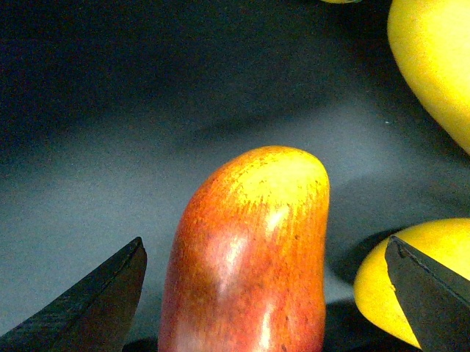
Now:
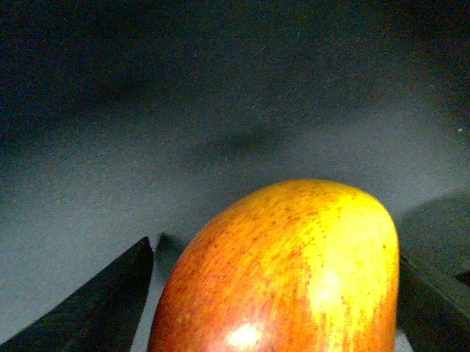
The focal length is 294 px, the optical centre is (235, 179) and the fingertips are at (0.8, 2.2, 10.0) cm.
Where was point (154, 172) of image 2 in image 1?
[169, 150]
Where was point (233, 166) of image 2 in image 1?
[229, 144]
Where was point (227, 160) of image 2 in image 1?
[224, 139]
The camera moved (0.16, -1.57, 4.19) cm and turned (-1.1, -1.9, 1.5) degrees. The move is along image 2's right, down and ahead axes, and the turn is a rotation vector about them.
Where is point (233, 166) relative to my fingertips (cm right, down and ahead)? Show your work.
In image 1: (229, 144)
Lens distortion: small
Without the rotation = (229, 144) rotated by (1.1, 1.9, -1.5) degrees = (238, 138)
Disparity in y = 138 - 166 = -28 px
Pixels from centre = 138 - 179 = -41 px
Depth = (focal length * move down - pixels from centre * move ahead) / disparity = (294 * (-1.57) - (-41) * 4.19) / (-28) = (-461.58 - (-171.79)) / (-28) = -289.79 / (-28) = 10.3 cm
Right of the camera = (x - centre x) * depth / focal length = (233 - 235) * 10.3 / 294 = -0.1 cm
Down from the camera = (y - centre y) * depth / focal length = (166 - 179) * 10.3 / 294 = -0.5 cm
Offset = (right, down, depth) - fingertips = (-0.1, -0.5, 10.3) - (0.8, 2.2, 10.0) = (-0.9, -2.7, 0.3) cm
Between the fingers? no
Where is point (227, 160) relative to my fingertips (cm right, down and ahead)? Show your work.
In image 1: (224, 139)
Lens distortion: small
Without the rotation = (224, 139) rotated by (1.1, 1.9, -1.5) degrees = (233, 133)
Disparity in y = 133 - 160 = -27 px
Pixels from centre = 133 - 179 = -46 px
Depth = (focal length * move down - pixels from centre * move ahead) / disparity = (294 * (-1.57) - (-46) * 4.19) / (-27) = (-461.58 - (-192.74)) / (-27) = -268.84 / (-27) = 10.0 cm
Right of the camera = (x - centre x) * depth / focal length = (227 - 235) * 10.0 / 294 = -0.3 cm
Down from the camera = (y - centre y) * depth / focal length = (160 - 179) * 10.0 / 294 = -0.6 cm
Offset = (right, down, depth) - fingertips = (-0.3, -0.6, 10.0) - (0.8, 2.2, 10.0) = (-1.1, -2.8, 0.0) cm
Between the fingers? no
